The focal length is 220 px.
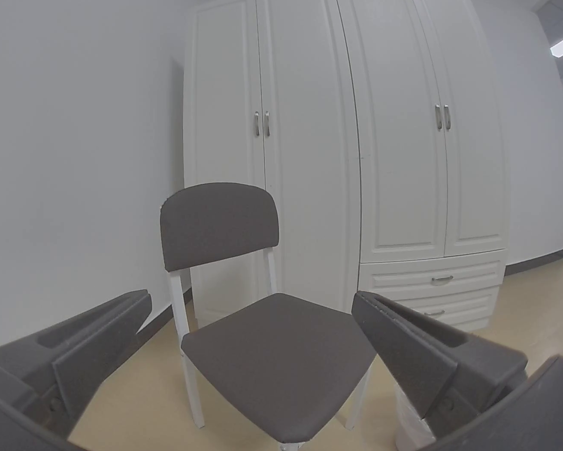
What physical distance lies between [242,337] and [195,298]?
2.270 feet

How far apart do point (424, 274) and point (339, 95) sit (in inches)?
33.85

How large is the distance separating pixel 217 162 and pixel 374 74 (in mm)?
798

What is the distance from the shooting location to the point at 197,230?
513 millimetres

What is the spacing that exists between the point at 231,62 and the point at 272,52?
19.8cm

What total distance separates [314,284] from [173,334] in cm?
79.4

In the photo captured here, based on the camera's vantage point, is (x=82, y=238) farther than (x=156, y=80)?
No

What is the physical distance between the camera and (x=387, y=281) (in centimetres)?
95.4

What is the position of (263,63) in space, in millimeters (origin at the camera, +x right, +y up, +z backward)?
(-61, 714, -821)

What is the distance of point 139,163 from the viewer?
911 millimetres

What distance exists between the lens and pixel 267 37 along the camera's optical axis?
2.587 feet

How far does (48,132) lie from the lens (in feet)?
1.426

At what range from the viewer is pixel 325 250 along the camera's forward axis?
3.165ft

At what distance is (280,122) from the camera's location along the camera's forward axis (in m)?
0.872

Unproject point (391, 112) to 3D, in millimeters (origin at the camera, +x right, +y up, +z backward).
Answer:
(478, 449, -811)

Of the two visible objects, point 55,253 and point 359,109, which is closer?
point 55,253

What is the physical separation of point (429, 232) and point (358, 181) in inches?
15.53

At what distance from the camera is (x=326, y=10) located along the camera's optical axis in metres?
0.729

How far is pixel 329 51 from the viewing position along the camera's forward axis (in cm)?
77.9

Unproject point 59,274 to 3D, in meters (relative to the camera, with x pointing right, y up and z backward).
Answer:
(-0.737, -0.207, -0.535)

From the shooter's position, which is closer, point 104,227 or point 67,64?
point 67,64
